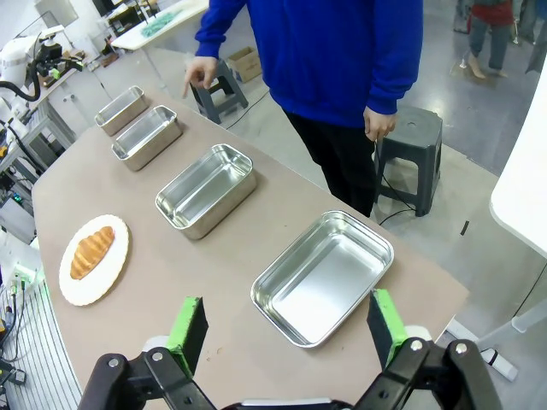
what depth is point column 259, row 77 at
254.9 centimeters

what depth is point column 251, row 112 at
226.4 centimeters

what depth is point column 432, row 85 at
189.1 centimeters

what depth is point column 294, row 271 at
46.4 centimeters

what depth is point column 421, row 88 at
190.5 centimeters

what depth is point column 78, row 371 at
45.4 centimeters

